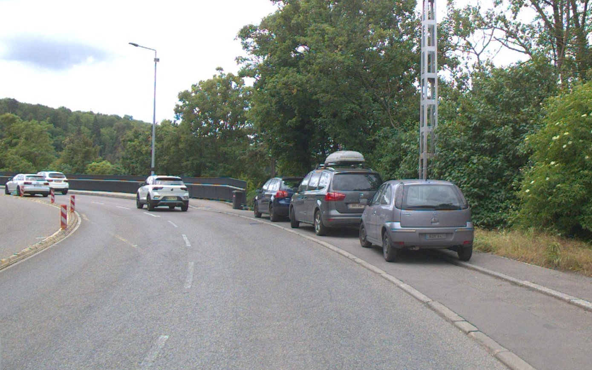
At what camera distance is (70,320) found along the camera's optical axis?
25.5 feet

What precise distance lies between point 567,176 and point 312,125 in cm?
1589

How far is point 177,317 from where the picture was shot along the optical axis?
7.89 metres

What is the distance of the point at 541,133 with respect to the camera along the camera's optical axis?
14.2m

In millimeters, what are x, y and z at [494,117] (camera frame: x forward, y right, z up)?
(15521, 4565, 1488)

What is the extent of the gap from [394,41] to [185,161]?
34.2 metres

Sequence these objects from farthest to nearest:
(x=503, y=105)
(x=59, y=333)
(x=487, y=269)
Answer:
(x=503, y=105)
(x=487, y=269)
(x=59, y=333)

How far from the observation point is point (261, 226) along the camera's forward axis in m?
22.0

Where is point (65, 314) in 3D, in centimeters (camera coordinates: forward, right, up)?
(808, -261, -141)

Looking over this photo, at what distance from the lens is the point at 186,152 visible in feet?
188

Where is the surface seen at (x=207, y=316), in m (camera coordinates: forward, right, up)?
(7.90, -0.99, -1.41)

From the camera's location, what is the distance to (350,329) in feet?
23.1

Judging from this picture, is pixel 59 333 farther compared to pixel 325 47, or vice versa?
pixel 325 47

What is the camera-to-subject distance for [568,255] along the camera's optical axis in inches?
446

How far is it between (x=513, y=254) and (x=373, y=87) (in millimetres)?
12129

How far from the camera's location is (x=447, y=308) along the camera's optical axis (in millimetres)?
7765

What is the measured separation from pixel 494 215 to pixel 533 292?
5926mm

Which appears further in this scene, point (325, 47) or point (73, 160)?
point (73, 160)

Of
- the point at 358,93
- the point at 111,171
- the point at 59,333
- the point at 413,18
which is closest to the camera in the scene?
the point at 59,333

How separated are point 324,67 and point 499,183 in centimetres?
742

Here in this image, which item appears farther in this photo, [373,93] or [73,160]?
[73,160]

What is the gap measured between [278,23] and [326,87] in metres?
4.78

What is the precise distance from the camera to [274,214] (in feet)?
78.4
